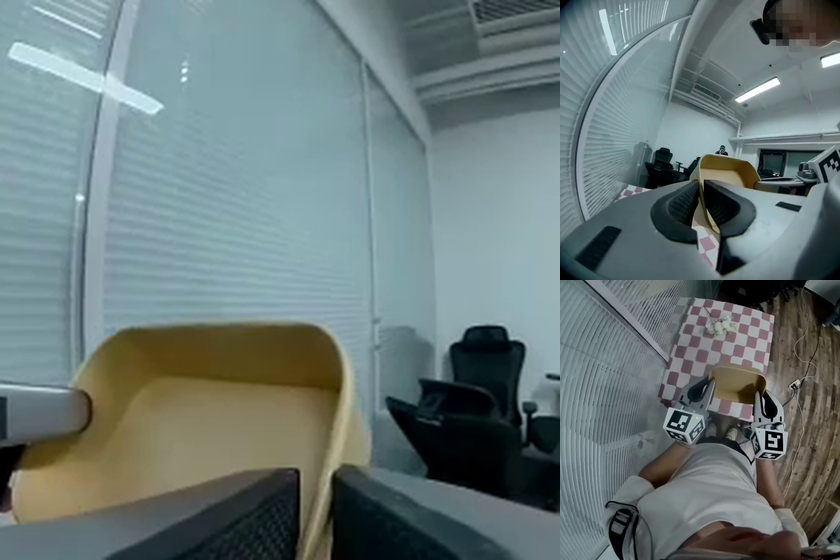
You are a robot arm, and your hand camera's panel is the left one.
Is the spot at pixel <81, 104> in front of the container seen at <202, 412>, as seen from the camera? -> nope
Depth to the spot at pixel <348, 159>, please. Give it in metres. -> 1.274m
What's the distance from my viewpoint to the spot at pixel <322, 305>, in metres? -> 1.069m
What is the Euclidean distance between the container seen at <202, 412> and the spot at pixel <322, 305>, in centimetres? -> 92.0cm
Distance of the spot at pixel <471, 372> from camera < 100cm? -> nope
